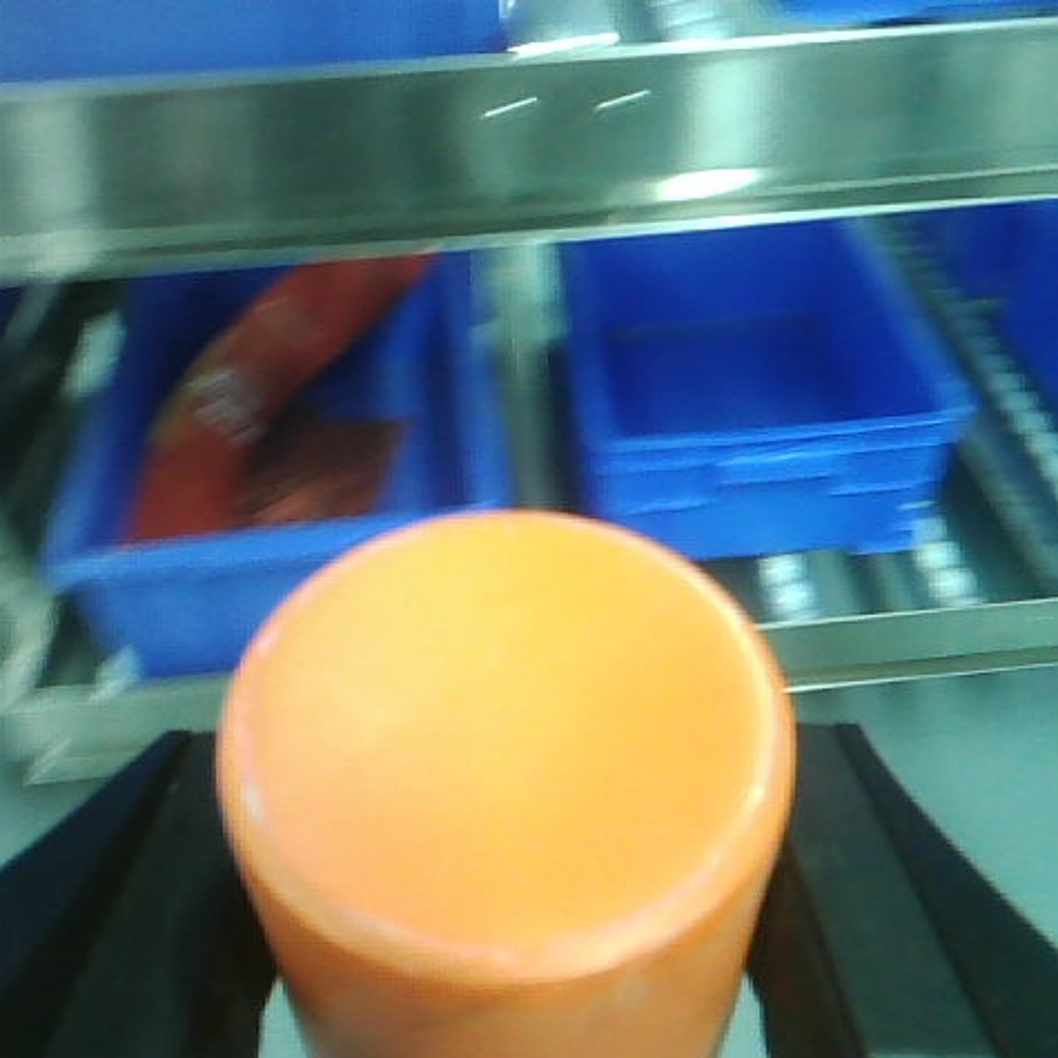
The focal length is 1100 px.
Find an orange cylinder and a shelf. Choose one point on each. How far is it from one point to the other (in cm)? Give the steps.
Orange cylinder: at (508, 736), depth ≈ 9.6 cm
Shelf: at (473, 134), depth ≈ 57.8 cm
Gap across the image ≈ 20.6 cm
Depth gap = 57.8 - 9.6 = 48.2 cm
Distance = √(gap across the image² + depth gap²) = √(20.6² + 48.2²) = 52.4 cm
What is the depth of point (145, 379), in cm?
114.4
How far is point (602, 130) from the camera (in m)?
0.585
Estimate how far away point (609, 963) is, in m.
0.081
